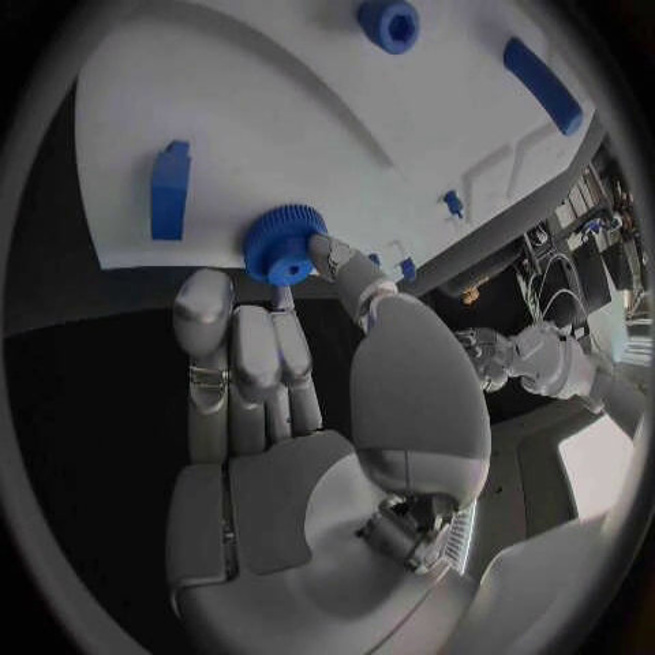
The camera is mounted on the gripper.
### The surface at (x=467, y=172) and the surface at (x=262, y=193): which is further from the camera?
surface at (x=467, y=172)

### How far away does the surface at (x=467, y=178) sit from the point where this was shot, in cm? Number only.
11

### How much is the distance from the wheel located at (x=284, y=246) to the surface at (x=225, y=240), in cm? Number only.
4

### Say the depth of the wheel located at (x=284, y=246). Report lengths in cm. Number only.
11

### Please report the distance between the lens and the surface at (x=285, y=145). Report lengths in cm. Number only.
7

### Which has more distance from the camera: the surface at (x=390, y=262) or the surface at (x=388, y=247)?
surface at (x=390, y=262)

